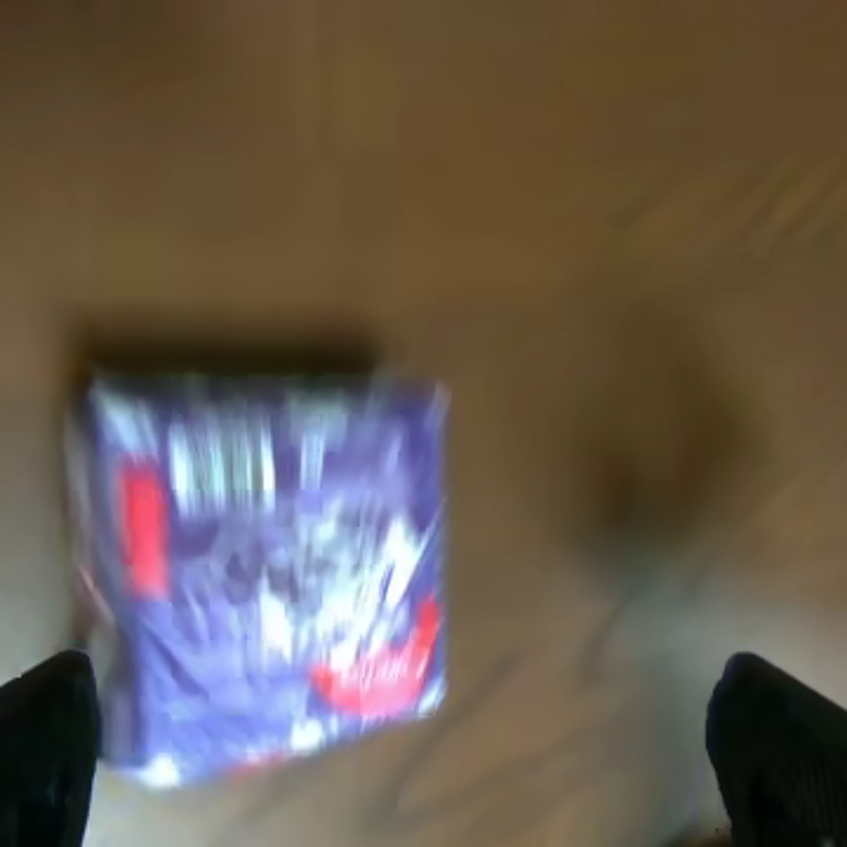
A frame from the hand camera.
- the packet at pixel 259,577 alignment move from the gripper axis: 4.8 centimetres left, 9.1 centimetres down.
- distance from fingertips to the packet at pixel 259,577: 17.7 centimetres.
